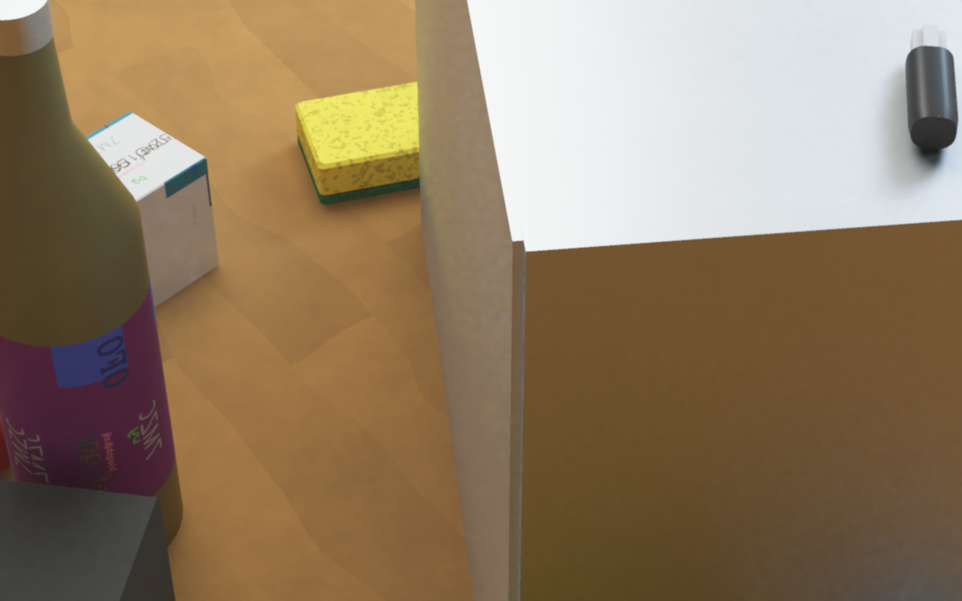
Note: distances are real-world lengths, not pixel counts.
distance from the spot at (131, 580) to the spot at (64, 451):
8.7 centimeters
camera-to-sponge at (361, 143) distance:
117.6 centimeters
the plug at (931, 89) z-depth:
68.4 centimeters
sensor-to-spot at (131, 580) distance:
85.8 centimeters
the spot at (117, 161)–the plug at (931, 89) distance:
52.8 centimeters
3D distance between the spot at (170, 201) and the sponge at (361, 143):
13.8 centimeters
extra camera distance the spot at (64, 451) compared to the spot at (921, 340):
22.7 centimeters
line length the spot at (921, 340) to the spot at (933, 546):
10.9 centimeters
